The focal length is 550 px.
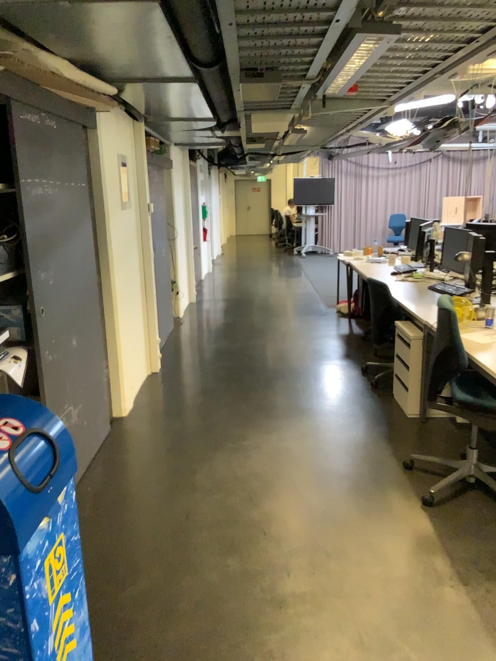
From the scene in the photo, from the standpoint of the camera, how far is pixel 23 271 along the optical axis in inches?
108

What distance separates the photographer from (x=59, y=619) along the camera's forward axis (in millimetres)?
1452

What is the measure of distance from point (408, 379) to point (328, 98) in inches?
76.0

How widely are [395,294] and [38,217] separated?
2.72 m

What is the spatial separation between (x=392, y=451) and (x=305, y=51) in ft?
7.75

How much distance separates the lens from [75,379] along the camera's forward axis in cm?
303

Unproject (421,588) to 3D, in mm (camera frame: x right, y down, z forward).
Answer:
(714, 1089, 2266)

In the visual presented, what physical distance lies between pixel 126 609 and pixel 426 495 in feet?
5.33

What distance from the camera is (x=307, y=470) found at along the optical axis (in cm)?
323

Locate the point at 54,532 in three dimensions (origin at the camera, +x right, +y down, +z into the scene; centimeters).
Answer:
(-48, 52, 138)

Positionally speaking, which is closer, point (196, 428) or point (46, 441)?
point (46, 441)

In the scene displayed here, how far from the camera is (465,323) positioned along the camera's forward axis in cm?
284

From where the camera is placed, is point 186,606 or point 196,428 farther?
point 196,428

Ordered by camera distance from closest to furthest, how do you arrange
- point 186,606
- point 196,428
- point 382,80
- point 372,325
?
point 186,606 → point 382,80 → point 196,428 → point 372,325

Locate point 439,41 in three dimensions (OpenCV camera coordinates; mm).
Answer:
(755, -1107, 2170)

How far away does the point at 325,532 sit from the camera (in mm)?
2648

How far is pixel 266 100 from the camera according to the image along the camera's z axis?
2.92m

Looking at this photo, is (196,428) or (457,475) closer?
(457,475)

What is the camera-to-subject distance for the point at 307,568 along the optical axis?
2.40 metres

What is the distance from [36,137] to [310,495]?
2.31 m

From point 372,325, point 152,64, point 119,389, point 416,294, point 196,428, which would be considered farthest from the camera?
point 372,325

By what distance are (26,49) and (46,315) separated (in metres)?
1.22

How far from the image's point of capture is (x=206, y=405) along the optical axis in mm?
4242
